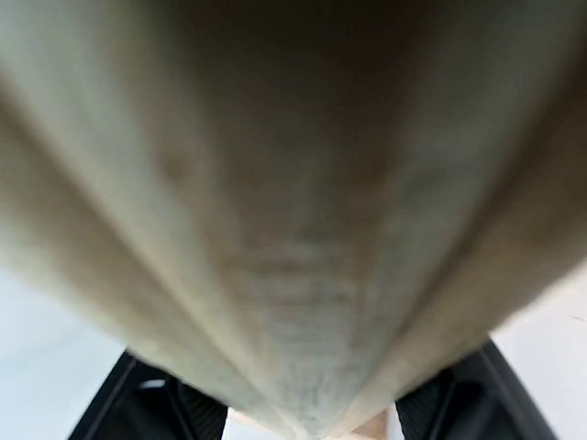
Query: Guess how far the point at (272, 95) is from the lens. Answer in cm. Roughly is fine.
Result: 4cm
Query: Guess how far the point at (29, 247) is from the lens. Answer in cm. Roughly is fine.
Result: 8cm
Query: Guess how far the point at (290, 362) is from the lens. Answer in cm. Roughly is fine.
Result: 5cm
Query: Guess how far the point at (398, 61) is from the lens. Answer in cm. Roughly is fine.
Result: 4cm
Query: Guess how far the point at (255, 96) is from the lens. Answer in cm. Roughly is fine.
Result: 4cm
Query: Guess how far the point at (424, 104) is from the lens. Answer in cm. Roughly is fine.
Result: 4cm
